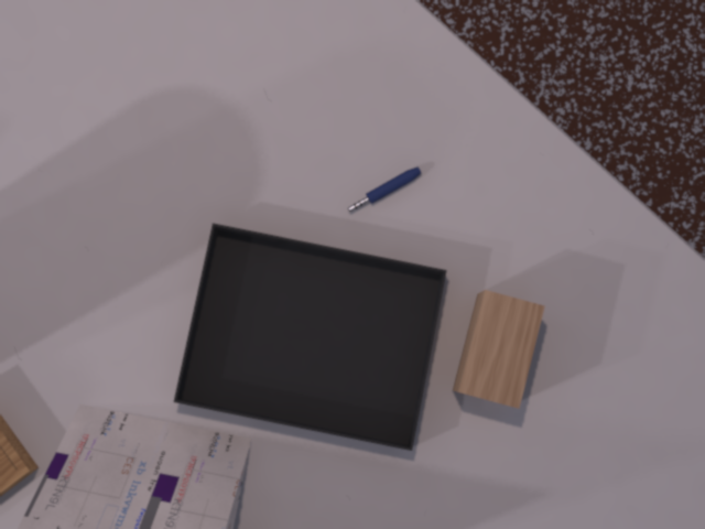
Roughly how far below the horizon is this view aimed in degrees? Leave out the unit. 84
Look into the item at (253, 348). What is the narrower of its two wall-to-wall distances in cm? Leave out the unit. 10
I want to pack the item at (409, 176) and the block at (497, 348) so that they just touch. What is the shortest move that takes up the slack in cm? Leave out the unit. 8
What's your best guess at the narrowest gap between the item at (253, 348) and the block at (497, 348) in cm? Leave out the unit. 2
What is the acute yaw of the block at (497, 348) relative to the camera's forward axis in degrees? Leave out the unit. 12
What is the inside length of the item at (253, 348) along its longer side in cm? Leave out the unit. 14
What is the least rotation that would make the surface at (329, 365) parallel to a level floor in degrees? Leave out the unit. 0
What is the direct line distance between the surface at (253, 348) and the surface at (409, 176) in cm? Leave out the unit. 14
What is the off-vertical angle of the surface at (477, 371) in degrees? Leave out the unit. 90
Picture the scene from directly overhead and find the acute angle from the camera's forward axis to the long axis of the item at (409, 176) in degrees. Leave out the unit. 57
